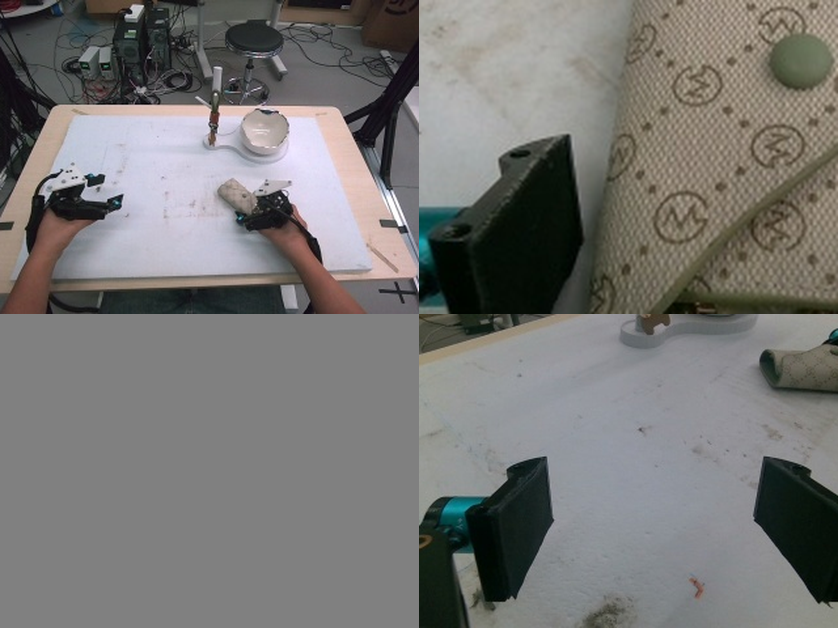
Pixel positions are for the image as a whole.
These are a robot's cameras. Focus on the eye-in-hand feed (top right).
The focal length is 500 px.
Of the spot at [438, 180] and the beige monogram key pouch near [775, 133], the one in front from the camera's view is the beige monogram key pouch near [775, 133].
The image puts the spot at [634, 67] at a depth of 92 mm.
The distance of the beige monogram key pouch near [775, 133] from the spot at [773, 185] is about 9 mm.
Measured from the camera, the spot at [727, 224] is 69 mm away.
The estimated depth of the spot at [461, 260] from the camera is 65 mm.
